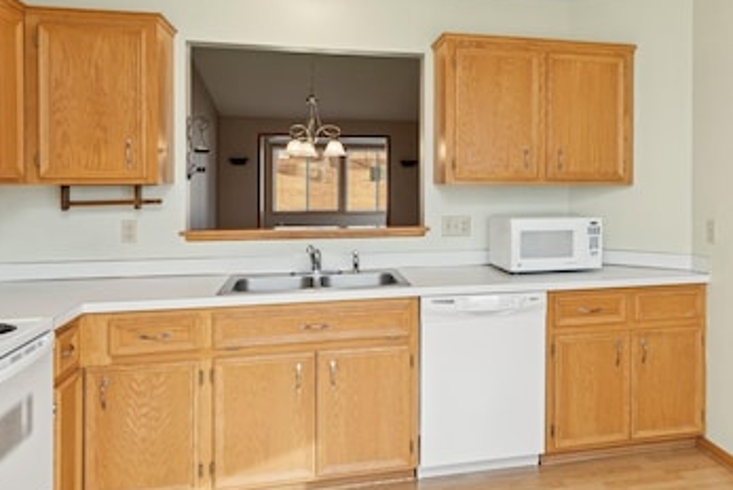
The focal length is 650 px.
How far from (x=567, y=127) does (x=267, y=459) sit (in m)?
2.10

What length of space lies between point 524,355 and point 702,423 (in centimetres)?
101

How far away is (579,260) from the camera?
3155mm

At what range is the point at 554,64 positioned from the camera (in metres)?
3.20

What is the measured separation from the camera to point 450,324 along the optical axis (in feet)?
9.61

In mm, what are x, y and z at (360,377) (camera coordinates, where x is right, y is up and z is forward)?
(-10, -562, 2915)

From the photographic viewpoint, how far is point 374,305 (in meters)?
2.89

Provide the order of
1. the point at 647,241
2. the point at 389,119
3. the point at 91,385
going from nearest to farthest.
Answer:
the point at 91,385 → the point at 647,241 → the point at 389,119

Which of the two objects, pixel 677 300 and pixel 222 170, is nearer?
pixel 677 300

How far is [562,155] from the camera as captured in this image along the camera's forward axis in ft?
10.7

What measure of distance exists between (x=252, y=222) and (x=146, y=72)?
3.97m

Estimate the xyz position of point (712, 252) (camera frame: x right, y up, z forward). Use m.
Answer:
(1.70, -0.04, 2.98)

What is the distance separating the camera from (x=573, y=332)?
299 cm

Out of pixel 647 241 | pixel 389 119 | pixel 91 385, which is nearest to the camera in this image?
pixel 91 385

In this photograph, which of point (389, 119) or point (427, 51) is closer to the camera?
point (427, 51)

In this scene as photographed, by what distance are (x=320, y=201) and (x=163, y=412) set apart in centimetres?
425

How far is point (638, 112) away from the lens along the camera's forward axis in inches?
130

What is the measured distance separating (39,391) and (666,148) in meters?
2.91

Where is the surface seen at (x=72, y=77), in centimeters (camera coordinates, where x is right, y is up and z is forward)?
(-123, 73, 298)

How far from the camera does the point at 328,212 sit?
6949mm

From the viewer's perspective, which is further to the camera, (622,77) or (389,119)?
(389,119)

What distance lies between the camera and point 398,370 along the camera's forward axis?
2.93 m

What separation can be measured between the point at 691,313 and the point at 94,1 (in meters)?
3.25
